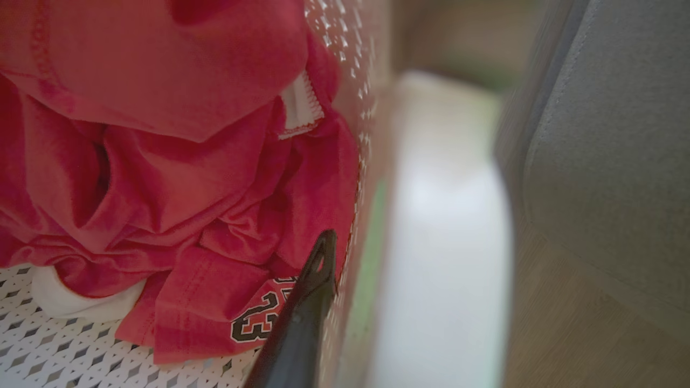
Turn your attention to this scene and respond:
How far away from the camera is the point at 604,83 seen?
7.41 inches

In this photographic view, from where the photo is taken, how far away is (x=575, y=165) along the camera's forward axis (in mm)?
198

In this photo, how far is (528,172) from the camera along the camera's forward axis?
0.244 metres

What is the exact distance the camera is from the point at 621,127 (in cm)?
17.0

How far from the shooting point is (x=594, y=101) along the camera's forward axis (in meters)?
0.193

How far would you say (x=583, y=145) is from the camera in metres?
0.195

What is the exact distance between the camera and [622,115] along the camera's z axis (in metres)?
0.171
